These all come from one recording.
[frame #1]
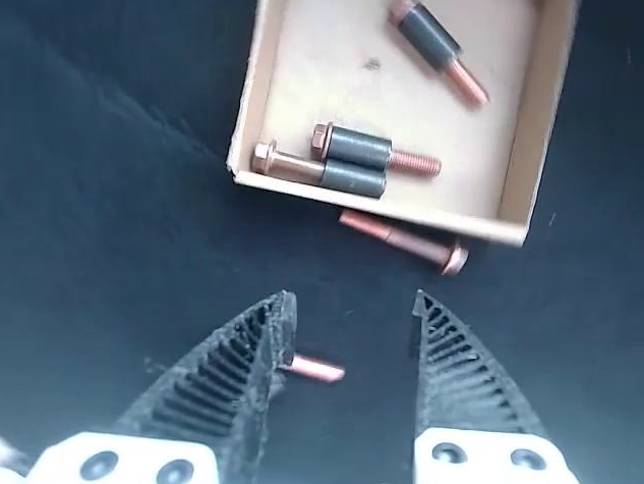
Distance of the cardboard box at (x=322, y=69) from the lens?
About 263 millimeters.
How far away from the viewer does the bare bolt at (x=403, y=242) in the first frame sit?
About 270 millimeters.
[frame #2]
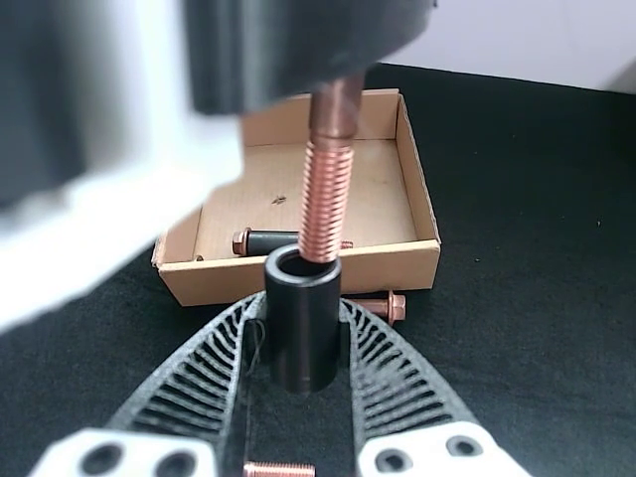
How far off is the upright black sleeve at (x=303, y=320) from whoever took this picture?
About 110 millimeters.
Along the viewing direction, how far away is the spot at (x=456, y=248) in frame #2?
About 295 millimeters.
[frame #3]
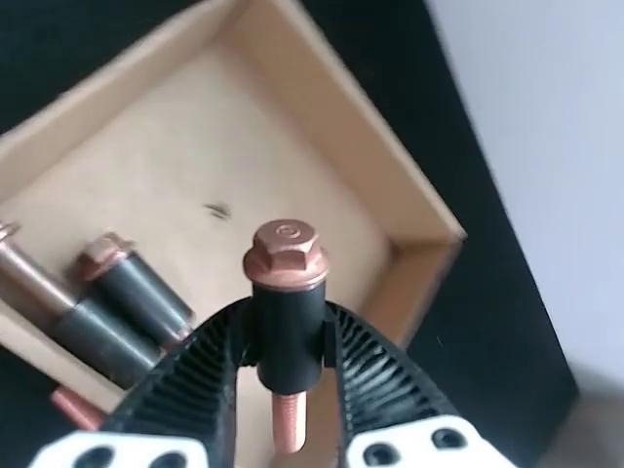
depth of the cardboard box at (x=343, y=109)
About 205 millimeters.
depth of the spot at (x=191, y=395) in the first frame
About 91 millimeters.
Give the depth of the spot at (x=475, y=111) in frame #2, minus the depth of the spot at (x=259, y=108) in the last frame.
171 millimeters.
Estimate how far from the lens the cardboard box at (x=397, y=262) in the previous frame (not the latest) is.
About 250 millimeters.
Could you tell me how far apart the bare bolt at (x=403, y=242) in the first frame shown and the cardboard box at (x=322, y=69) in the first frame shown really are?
About 109 millimeters.
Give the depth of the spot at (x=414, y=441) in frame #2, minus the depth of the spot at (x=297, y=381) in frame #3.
-40 millimeters.
